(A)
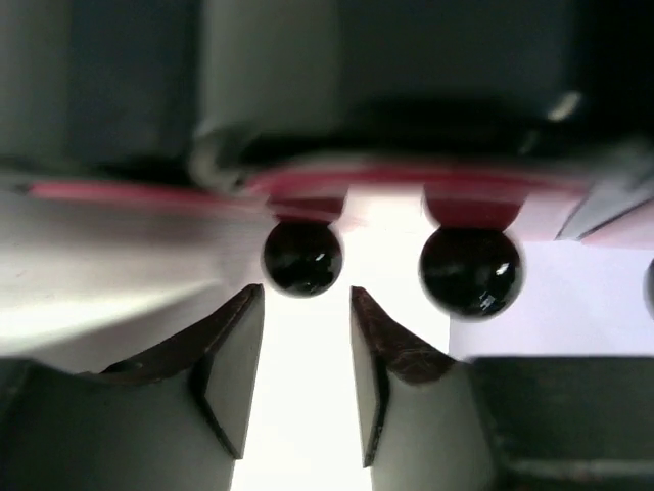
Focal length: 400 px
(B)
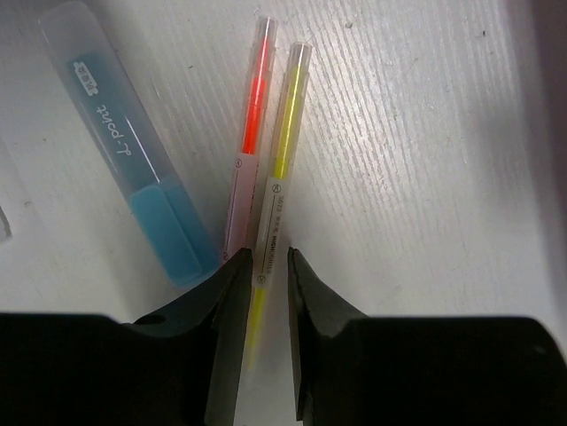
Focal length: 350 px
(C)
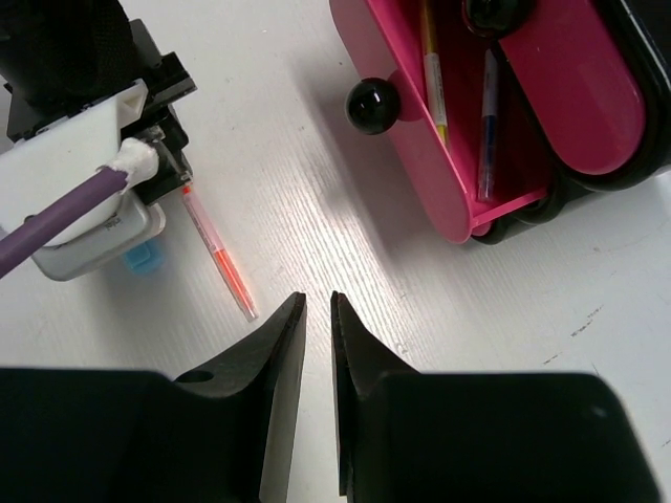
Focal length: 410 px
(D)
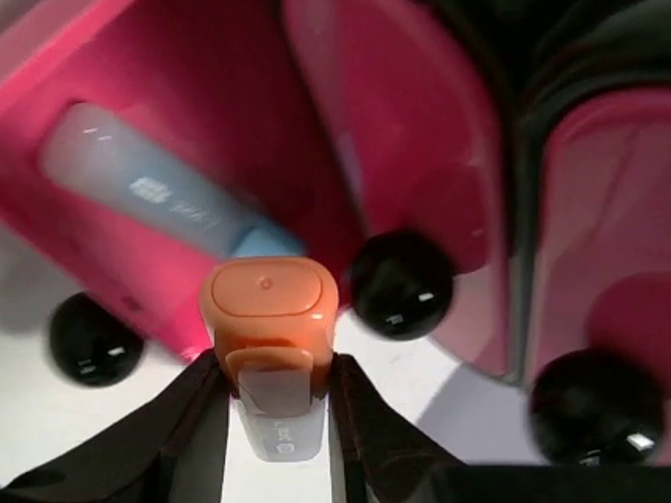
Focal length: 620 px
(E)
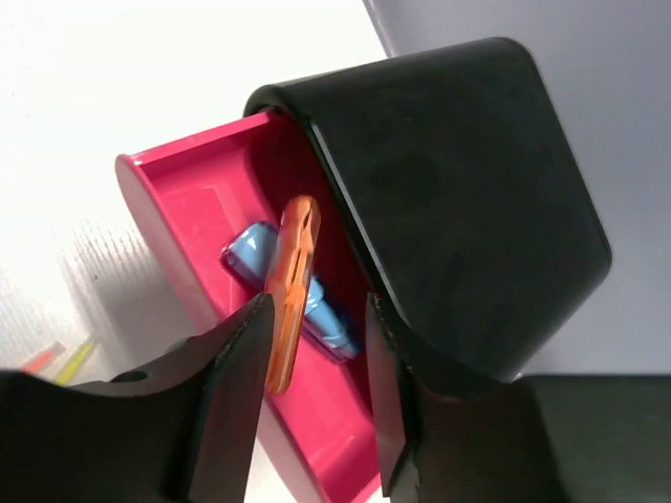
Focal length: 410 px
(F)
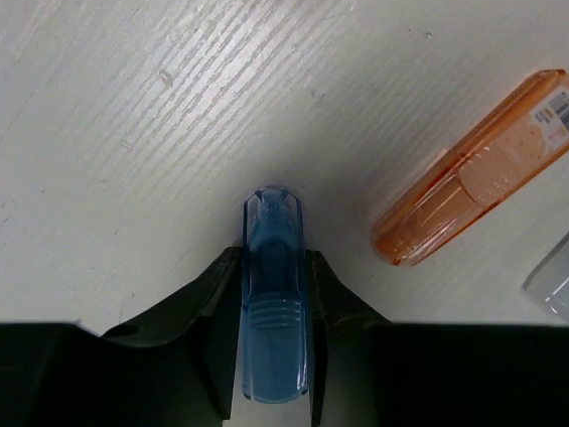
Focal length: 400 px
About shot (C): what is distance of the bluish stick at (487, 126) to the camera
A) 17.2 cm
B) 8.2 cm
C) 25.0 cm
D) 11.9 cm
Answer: C
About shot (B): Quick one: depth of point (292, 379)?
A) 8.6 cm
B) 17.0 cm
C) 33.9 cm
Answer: B
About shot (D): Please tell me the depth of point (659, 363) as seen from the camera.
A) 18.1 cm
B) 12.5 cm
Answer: B
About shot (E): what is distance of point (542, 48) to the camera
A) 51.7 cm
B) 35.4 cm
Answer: B
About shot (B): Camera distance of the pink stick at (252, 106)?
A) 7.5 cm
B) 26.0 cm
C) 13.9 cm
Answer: C
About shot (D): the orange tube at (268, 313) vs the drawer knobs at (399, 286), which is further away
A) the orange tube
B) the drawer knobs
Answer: B
